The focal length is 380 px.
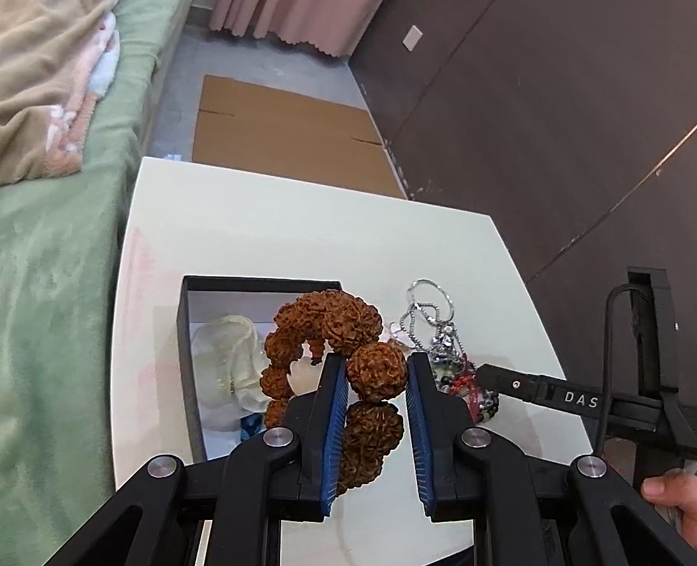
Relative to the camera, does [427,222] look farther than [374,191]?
No

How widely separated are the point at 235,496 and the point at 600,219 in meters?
0.808

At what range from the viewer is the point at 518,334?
39.0 cm

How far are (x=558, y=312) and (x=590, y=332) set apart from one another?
0.091 m

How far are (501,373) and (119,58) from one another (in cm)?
56.0

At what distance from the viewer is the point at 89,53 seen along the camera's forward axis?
315mm

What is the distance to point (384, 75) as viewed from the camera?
138.1cm

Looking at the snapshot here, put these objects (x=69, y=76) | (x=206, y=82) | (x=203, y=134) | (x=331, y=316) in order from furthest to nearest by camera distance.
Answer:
(x=206, y=82), (x=203, y=134), (x=69, y=76), (x=331, y=316)

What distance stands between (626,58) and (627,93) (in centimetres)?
8.6

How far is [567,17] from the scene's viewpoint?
2.145ft

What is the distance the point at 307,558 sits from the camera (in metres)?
0.191

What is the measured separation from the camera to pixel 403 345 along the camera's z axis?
31.6 cm

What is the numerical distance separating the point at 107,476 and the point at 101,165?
0.261 meters

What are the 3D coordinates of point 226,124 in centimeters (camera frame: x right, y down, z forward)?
(-37.9, -47.6, 105.6)

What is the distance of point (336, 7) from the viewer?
4.336 ft

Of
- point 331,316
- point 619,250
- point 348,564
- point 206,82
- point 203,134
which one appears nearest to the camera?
point 331,316

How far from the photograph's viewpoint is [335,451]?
85 millimetres

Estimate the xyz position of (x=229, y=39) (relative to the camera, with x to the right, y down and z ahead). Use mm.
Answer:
(-531, -1037, 1353)

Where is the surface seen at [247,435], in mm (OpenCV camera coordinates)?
(-61, 92, 212)

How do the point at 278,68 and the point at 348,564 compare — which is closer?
the point at 348,564

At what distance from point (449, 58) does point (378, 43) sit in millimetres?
523

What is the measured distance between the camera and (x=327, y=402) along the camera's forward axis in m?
0.094

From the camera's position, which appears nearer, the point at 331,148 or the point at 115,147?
the point at 115,147
